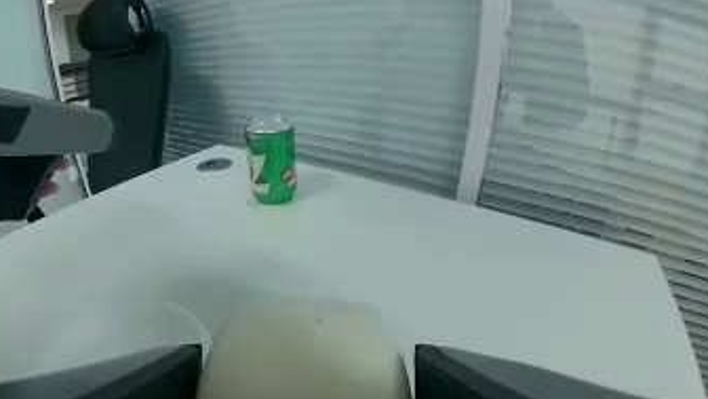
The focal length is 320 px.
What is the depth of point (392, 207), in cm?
43.2
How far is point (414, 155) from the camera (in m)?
0.525
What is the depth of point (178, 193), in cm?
48.5
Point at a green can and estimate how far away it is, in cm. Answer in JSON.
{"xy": [268, 134], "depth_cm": 38.8}
